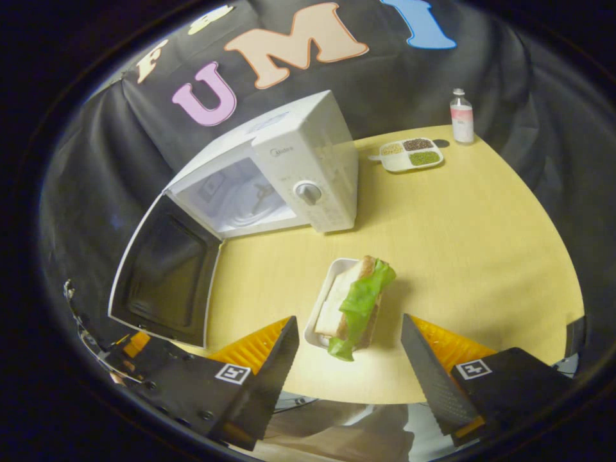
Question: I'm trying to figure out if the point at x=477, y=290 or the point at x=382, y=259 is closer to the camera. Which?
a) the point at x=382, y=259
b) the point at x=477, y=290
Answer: b

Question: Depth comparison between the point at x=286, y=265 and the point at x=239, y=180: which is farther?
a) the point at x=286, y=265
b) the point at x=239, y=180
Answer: b

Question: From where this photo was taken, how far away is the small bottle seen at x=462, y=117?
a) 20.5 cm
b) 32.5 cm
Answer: b

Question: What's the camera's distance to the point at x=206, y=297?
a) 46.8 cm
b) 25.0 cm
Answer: a

